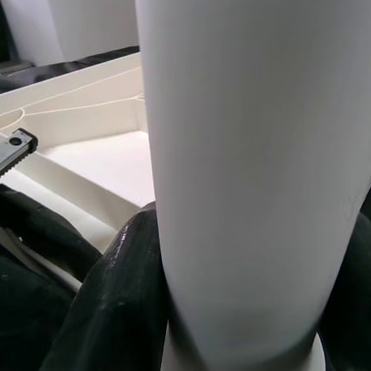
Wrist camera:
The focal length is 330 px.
distance from the surface at (71, 232) to the surface at (327, 1) is roughly 13.9 cm
The depth of the surface at (186, 288) is 5.9 cm.
Comparing the surface at (43, 183) and the surface at (316, 87), the smaller distance from the camera belongs to the surface at (316, 87).
Of the surface at (71, 232) and the surface at (180, 306), the more distant from the viewpoint is the surface at (71, 232).
The distance from the camera to the surface at (327, 1) is 3.9 cm.
The camera sees the surface at (346, 209) at a depth of 5.1 cm.
